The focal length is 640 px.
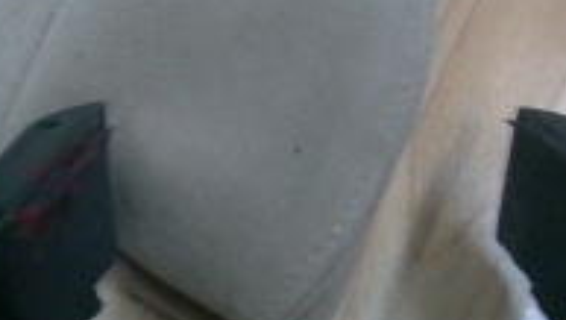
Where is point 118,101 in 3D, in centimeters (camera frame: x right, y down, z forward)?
(-2.6, -0.9, 10.1)

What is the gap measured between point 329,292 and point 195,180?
1.03 inches

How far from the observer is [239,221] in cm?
9.2

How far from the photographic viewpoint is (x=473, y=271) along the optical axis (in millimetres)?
111

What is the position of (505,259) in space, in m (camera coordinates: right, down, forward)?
(0.038, 0.017, 0.112)

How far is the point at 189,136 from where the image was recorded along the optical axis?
0.098m

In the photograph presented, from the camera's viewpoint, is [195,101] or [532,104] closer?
[195,101]

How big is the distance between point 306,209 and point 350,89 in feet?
0.068

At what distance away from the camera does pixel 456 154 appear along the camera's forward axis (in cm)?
11.9

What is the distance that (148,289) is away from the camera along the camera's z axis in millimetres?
96

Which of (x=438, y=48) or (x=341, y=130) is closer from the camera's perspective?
(x=341, y=130)

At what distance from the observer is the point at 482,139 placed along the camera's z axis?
0.120 m

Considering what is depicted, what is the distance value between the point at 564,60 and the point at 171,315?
0.089 m

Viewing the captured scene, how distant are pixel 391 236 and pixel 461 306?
0.64 inches

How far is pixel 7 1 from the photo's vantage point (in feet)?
0.363

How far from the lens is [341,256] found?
0.097 metres

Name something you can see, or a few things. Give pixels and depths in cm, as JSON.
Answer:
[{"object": "beige glove", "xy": [215, 54], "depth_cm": 10.2}]
